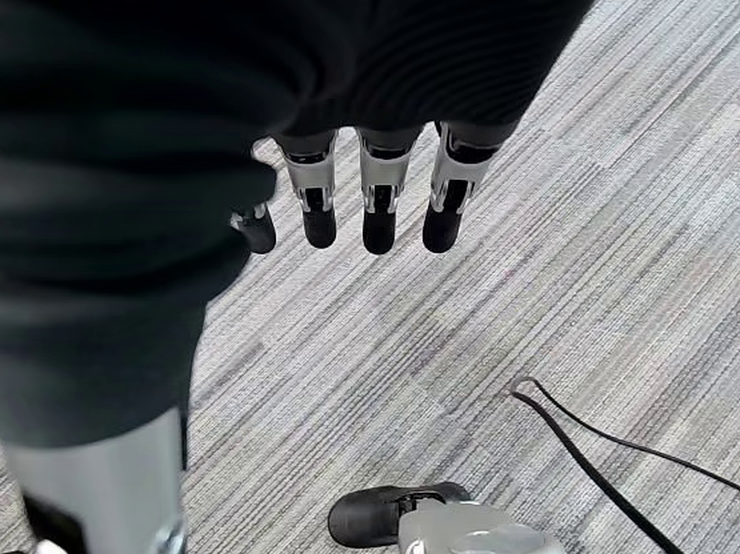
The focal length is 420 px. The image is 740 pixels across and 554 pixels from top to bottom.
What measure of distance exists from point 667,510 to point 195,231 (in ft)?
2.25

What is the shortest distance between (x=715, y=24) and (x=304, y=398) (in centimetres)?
92.5

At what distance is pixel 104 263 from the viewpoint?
0.05 m

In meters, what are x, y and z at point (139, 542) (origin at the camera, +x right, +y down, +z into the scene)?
(-0.038, 0.044, 0.064)

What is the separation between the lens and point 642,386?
0.58 meters

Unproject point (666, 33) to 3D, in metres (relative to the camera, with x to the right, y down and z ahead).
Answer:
(0.495, -0.407, 0.770)

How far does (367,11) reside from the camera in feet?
0.21

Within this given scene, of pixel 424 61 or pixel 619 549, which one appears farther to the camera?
pixel 619 549

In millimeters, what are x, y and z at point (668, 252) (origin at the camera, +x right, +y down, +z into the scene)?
(433, -34, 646)

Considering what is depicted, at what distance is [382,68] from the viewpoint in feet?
0.26

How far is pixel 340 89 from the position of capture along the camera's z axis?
0.08 metres

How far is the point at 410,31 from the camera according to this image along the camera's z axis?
0.236 ft

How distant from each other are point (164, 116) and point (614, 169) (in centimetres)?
76.9

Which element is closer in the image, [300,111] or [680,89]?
[300,111]

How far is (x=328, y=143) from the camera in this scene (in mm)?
135

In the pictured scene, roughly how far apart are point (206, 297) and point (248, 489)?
22.65 inches

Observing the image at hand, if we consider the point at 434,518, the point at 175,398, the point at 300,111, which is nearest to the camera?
the point at 175,398

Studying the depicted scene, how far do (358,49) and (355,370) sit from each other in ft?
1.81

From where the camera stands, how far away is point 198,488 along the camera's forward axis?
21.46 inches

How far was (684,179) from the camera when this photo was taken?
2.246 feet

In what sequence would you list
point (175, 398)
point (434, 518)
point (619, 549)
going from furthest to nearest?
point (619, 549), point (434, 518), point (175, 398)

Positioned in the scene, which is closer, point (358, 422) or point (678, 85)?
point (358, 422)

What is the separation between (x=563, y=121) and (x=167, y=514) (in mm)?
791
